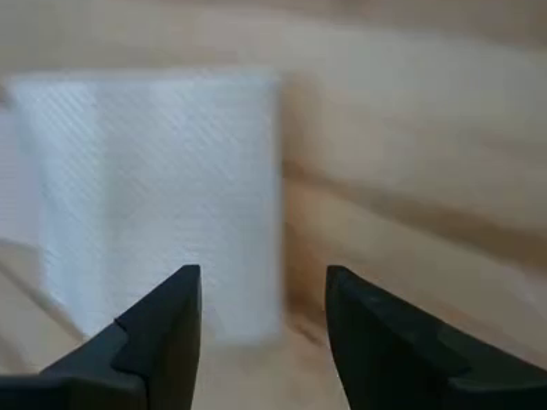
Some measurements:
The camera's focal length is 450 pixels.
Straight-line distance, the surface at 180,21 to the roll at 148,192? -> 5.6 cm.
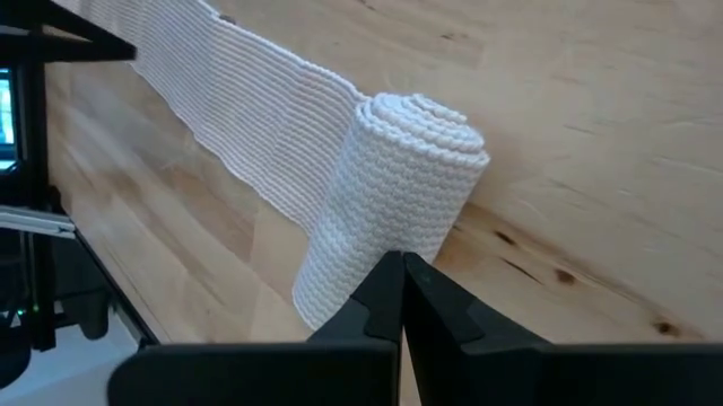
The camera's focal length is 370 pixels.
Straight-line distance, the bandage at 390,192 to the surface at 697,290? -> 8.5 cm.
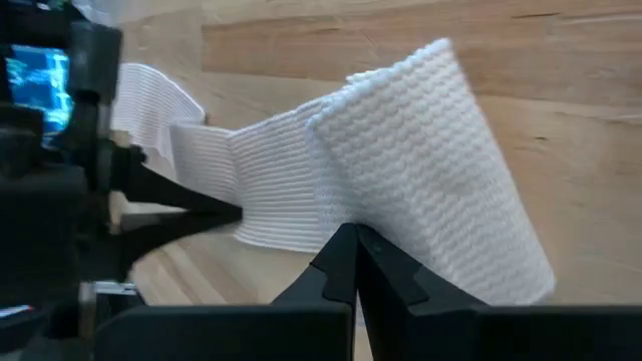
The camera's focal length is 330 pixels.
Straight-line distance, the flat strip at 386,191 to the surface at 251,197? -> 12.4 cm.
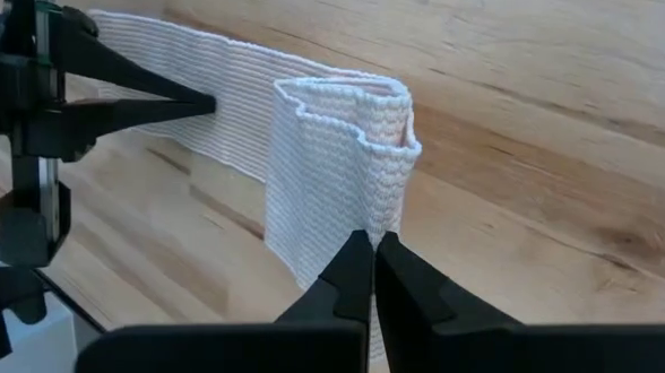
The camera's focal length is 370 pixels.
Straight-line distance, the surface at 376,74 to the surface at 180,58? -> 12.3 cm.
